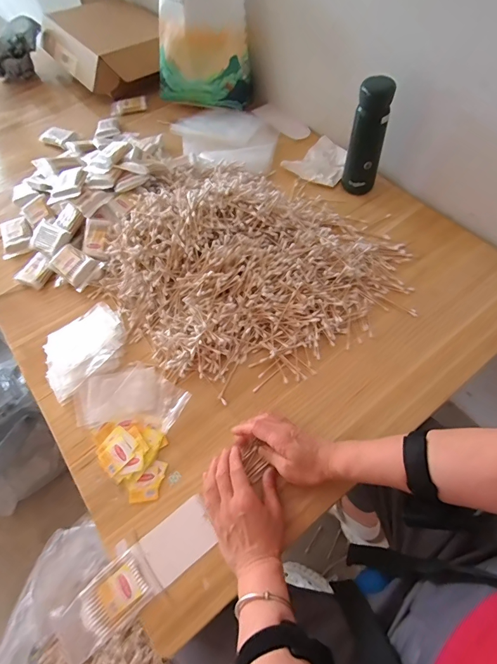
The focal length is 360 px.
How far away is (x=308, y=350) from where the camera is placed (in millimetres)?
548

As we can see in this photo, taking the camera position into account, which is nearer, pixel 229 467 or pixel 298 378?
pixel 229 467

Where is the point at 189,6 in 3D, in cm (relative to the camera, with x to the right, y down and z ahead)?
(-11.5, -62.9, 69.7)

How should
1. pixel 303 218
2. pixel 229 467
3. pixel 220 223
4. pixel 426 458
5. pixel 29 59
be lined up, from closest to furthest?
pixel 426 458 → pixel 229 467 → pixel 220 223 → pixel 303 218 → pixel 29 59

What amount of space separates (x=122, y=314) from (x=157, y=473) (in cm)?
26.2

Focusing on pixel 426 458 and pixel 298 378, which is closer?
pixel 426 458

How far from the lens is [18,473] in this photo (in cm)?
88.6

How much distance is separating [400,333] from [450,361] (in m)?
0.079

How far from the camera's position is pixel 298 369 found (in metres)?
0.538

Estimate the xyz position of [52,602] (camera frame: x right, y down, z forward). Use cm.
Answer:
(-39.1, 53.9, 72.0)

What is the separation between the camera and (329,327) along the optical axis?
1.818ft

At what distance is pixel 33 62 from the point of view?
3.313ft

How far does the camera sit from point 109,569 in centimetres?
43.3

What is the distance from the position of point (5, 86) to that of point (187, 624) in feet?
4.351

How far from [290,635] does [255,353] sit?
33.4cm

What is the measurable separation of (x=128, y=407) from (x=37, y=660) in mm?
713

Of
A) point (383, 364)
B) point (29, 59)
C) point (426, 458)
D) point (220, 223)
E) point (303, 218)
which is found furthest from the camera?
point (29, 59)

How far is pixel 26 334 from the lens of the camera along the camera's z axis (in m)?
0.601

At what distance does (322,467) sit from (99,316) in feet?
1.346

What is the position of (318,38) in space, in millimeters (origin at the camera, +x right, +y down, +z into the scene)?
(125, -521, 641)

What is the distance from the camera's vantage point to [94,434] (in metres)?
0.520

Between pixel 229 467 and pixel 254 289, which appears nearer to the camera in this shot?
pixel 229 467

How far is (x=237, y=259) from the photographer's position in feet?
1.894
